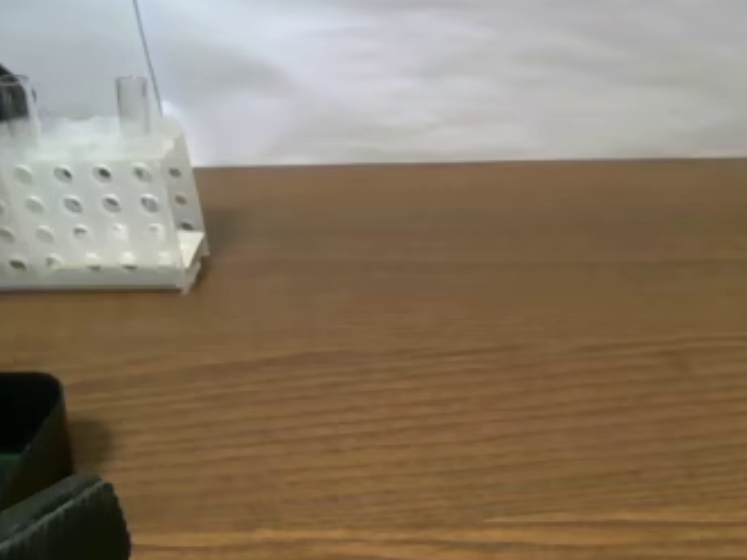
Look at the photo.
In the camera view, which horizontal direction from the gripper is the white perforated plastic test-tube rack located at (59, 211) in?
Left.
After a forward step of 240 mm, would the gripper's fingertips sit short of the test tube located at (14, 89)?
Yes.
Give the horizontal direction the test tube has to move in to be centred in the image.
Right.
If the white perforated plastic test-tube rack located at (59, 211) is your reference, is the test tube up or down in this image?
Up.
